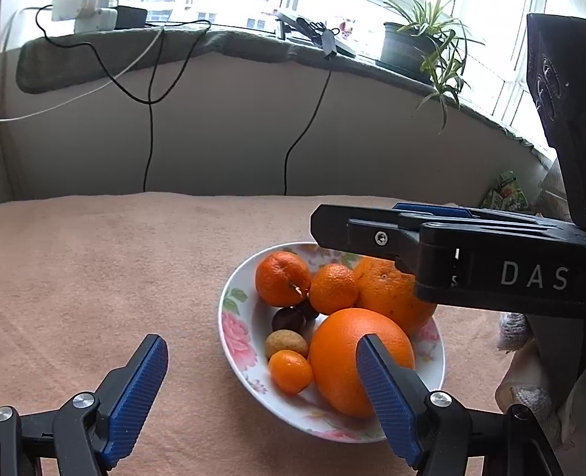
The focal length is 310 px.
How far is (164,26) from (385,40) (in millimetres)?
466

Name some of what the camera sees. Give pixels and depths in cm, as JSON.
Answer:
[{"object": "floral white bowl", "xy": [233, 305], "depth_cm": 20.5}, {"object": "pink towel", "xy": [94, 265], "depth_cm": 22.9}]

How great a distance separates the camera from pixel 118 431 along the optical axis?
59 millimetres

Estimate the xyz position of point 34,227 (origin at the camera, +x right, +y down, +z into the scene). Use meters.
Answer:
(-0.270, -0.016, 0.237)

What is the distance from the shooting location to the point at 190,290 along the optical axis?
0.785 ft

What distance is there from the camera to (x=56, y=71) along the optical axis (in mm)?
288

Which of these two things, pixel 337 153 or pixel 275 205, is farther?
pixel 337 153

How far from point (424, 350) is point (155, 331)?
20.8 centimetres

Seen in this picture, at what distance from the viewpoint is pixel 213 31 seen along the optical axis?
1.170 ft

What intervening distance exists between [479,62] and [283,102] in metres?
1.68

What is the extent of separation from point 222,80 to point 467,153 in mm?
611

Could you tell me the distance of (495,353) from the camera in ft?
0.84

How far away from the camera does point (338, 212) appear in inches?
4.87

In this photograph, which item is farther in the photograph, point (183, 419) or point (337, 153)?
point (337, 153)

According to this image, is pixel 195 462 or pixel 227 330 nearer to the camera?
pixel 195 462

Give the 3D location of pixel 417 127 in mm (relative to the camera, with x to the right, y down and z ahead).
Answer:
(261, -229, 569)

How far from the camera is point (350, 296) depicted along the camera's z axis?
8.13 inches

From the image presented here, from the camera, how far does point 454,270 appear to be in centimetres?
6.9
